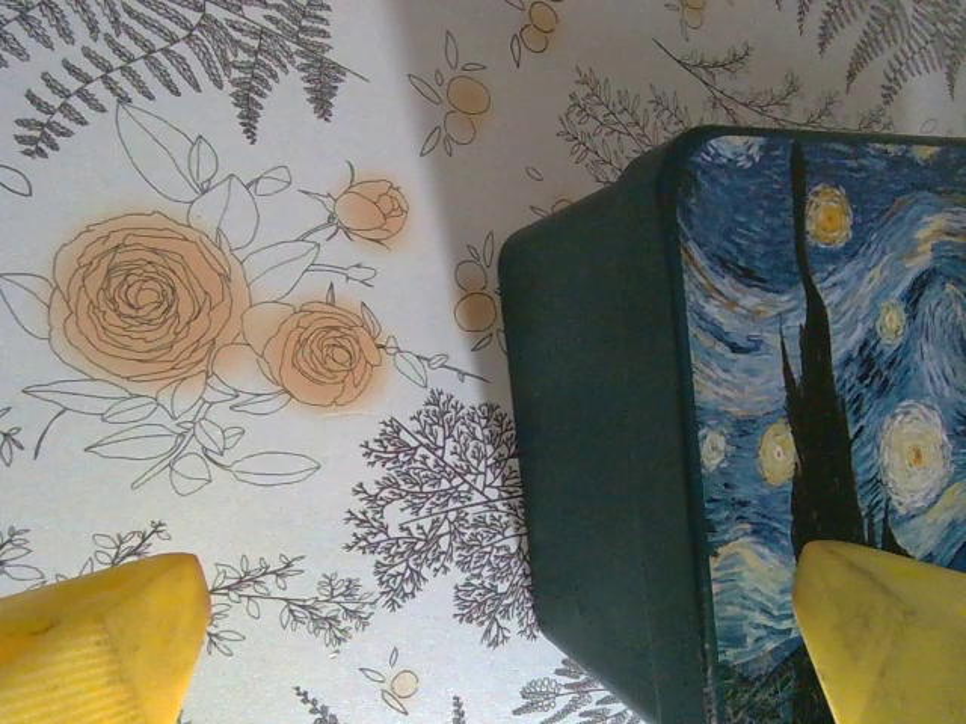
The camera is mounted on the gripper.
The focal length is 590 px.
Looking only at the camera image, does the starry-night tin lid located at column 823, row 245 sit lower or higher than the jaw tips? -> In the camera image, the starry-night tin lid located at column 823, row 245 appears higher than the jaw tips.
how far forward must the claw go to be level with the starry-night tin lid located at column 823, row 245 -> About 4.2 centimetres along the axis.
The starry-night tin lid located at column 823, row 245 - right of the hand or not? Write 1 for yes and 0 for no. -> 1
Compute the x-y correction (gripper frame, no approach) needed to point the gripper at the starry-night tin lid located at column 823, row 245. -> Go 6.3 centimetres to the right and 4.3 centimetres up.
